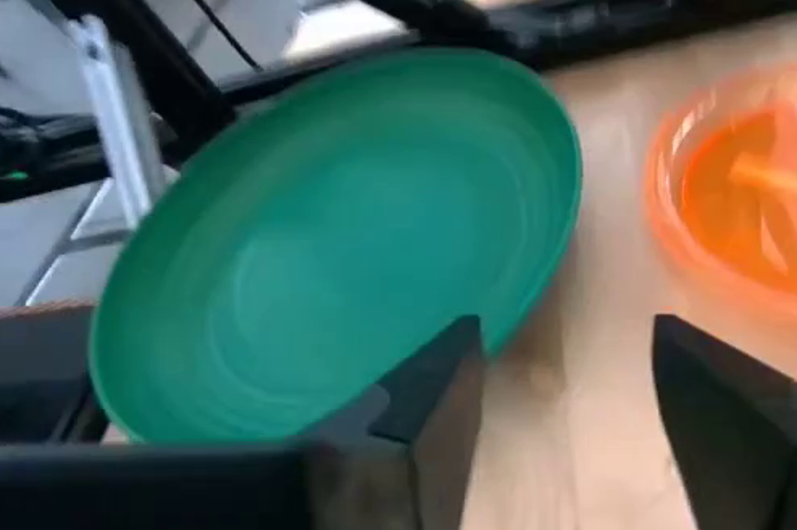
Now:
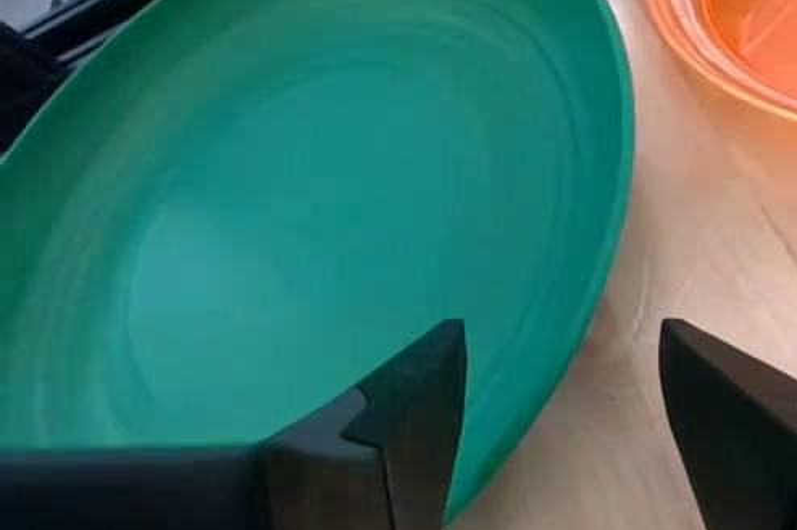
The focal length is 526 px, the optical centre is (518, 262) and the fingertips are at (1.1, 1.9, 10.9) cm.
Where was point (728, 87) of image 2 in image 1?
[677, 246]
